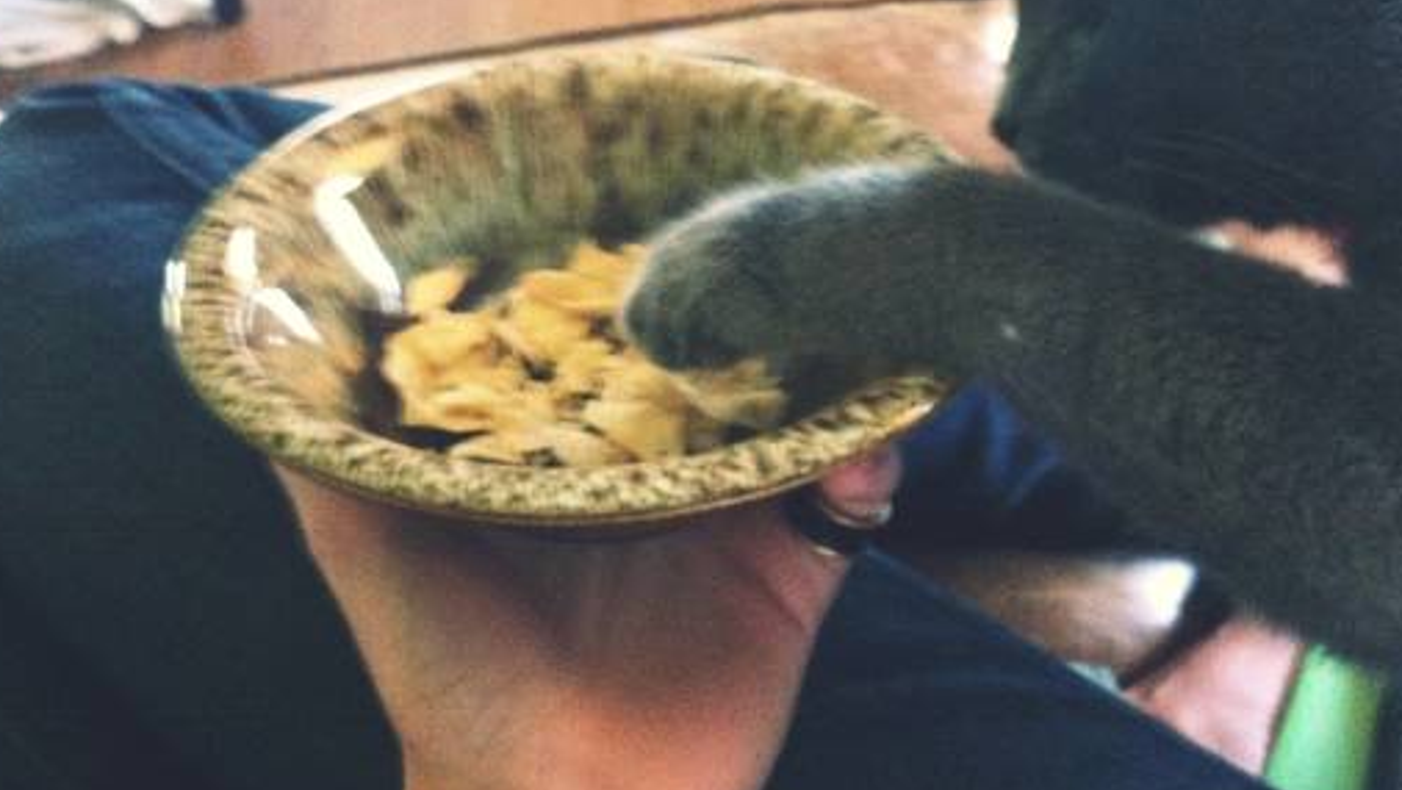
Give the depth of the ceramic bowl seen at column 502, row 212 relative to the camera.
Roughly 55.2 cm.
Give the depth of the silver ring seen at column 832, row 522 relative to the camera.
Roughly 49.4 cm.
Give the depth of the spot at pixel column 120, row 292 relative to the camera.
Roughly 59.0 cm.
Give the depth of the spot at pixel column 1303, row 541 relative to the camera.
Roughly 48.8 cm.
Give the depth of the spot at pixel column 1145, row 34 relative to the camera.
Roughly 56.2 cm.
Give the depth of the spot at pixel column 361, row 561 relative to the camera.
Roughly 49.4 cm.
